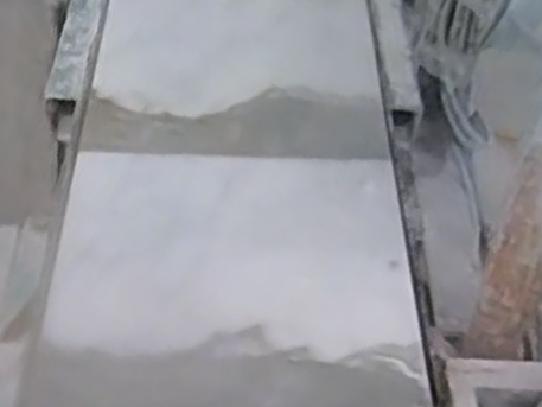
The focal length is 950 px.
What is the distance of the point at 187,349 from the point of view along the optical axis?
73.1 cm

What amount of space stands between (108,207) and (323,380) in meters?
0.26

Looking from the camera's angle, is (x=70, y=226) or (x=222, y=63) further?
(x=222, y=63)

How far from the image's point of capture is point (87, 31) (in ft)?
3.49

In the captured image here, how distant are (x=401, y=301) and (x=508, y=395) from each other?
0.12 meters

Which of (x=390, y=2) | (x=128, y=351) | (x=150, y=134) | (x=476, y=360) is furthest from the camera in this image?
(x=390, y=2)

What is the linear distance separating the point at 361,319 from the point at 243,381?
0.376 ft

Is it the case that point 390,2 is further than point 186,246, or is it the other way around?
point 390,2

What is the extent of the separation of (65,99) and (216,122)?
17.1cm

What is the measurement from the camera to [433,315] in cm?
98.3

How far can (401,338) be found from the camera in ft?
2.48

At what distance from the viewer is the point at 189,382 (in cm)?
71.3

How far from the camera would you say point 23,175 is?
1471 mm

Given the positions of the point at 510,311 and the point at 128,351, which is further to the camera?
the point at 510,311

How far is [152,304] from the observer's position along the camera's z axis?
76.0 centimetres

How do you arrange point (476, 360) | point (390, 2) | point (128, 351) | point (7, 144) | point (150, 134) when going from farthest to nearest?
point (7, 144) > point (390, 2) > point (150, 134) > point (476, 360) > point (128, 351)

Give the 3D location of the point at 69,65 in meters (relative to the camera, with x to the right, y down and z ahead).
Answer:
(-0.218, -0.148, 1.023)

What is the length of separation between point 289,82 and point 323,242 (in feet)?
0.75

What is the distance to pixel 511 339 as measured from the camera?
83.6 cm

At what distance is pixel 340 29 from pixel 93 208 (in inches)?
14.76

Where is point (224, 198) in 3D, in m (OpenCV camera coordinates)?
(-0.042, -0.004, 0.864)

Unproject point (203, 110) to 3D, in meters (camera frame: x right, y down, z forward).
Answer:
(-0.069, -0.093, 0.960)

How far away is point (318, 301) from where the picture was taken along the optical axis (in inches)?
30.78
